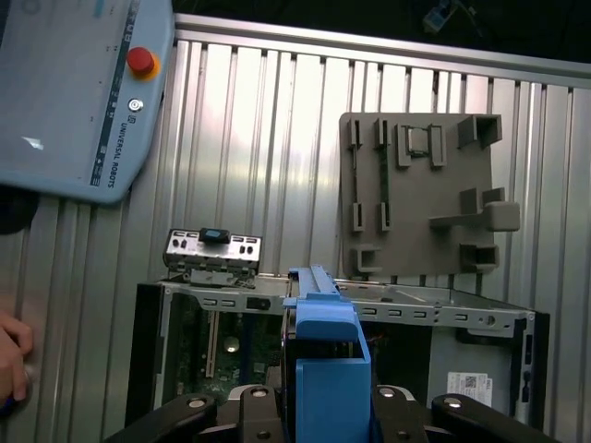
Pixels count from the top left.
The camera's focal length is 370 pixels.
### Ranking the case at (148, 341) and the surface at (115, 391) by distance from the camera, which comes out farther?
The surface at (115, 391).

### Ranking the surface at (425, 331) and the grey fixture plate at (416, 195) by distance from the camera, which comes out farther?
The grey fixture plate at (416, 195).

### how far away is the teach pendant at (74, 93) from the camera in this shot
Measure in m.
~0.440 m.

### Give me the depth of the surface at (85, 317). Measure in m.
~0.462 m.

### what is distance of the surface at (34, 92) to the camera
Measure in m.
~0.437 m.

### Checking: how far is the surface at (20, 82) from my camera right now, in m?
~0.437 m.

### Estimate depth: the surface at (455, 284). Measure in m.
~0.497 m.

